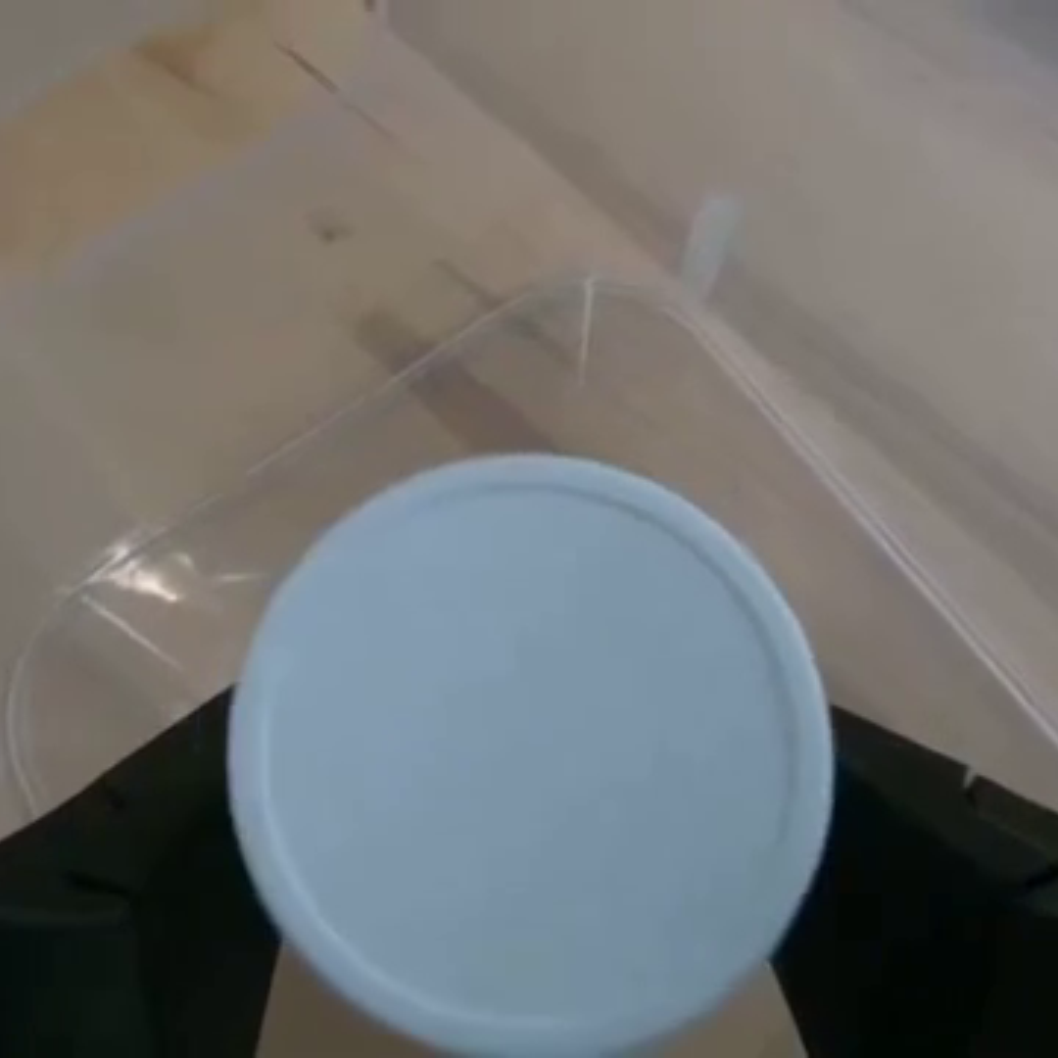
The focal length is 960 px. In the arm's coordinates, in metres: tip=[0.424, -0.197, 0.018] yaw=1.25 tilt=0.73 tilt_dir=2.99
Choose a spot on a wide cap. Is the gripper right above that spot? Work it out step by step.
Wide cap: at (351, 880)
Spot straight below the gripper: (523, 696)
Gap right in the picture ≈ -0.010 m
Gap up in the picture ≈ -0.020 m
Picture right, in the arm's axes = (cos(yaw), sin(yaw)) = (cos(1.25), sin(1.25)) = (0.315, 0.949)
Picture up, in the arm's axes = (-sin(yaw), cos(yaw)) = (-0.949, 0.315)
Move = gap right × picture right + gap up × picture up = -0.010 × (0.315, 0.949) + (-0.020) × (-0.949, 0.315) = (0.016, -0.016) m
New position = tip + move = (0.424, -0.197) + (0.016, -0.016) = (0.440, -0.213) m
Length of the move = √(0.016² + (-0.016)²) = 0.023 m
Lined up (within 0.02 m)? 0.023 ≥ 0.02, so no
